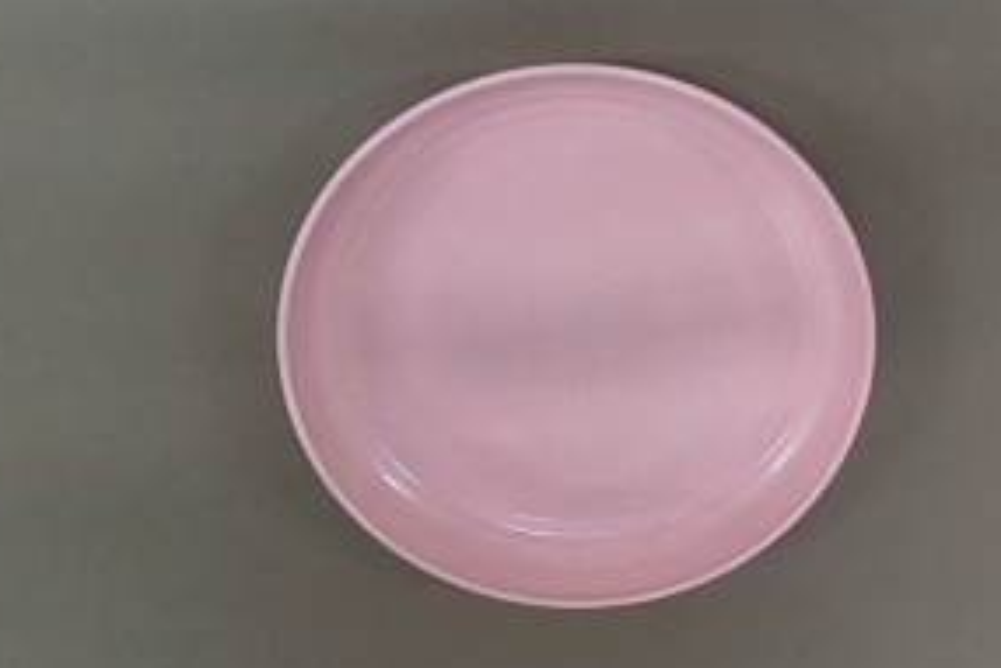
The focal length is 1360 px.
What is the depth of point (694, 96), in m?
0.419
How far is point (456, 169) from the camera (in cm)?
44.2
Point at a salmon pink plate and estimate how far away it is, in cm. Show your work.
Position in the image: (579, 334)
Opposite edges: (278, 335), (876, 335)
Size in the image = 876 - 278 = 598 px
True size ≈ 19.9 cm
Depth = focal length × true size / size in the image = 1360 × 19.9 / 598 = 45.3 cm
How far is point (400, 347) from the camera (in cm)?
46.7
